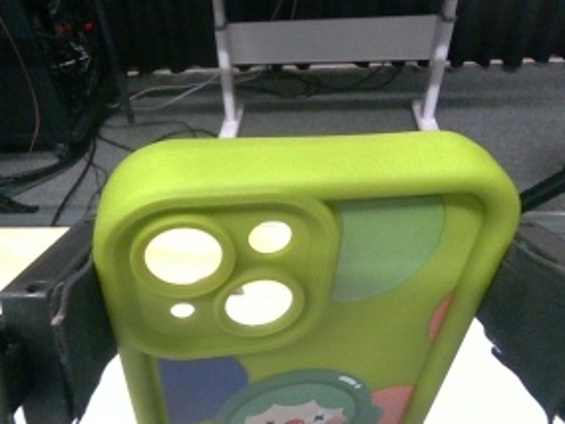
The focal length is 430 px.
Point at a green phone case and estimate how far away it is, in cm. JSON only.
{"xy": [303, 301], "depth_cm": 7.8}
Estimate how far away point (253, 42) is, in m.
1.507
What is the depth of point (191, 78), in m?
2.057
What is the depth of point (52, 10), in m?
1.660
